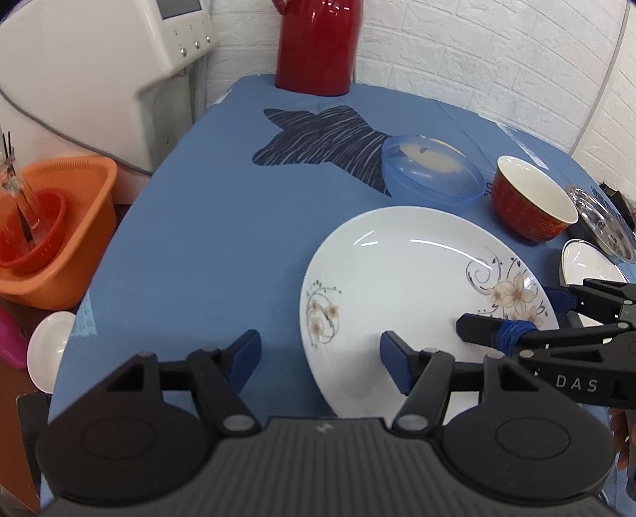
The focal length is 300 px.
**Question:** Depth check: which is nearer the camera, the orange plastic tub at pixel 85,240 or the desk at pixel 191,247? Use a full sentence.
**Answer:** For the orange plastic tub at pixel 85,240 versus the desk at pixel 191,247, closer to the camera is the desk.

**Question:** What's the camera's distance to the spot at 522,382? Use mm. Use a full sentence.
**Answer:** The range from the camera to the spot at 522,382 is 72 mm.

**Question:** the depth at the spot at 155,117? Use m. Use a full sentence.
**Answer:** Seen from the camera, the spot at 155,117 lies at a depth of 0.396 m.

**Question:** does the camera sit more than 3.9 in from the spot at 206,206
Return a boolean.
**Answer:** True

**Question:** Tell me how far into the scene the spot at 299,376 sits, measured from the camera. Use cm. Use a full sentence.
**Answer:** The distance between the lens and the spot at 299,376 is 15.7 cm.

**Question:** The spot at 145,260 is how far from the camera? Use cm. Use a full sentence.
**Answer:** The range from the camera to the spot at 145,260 is 18.8 cm.

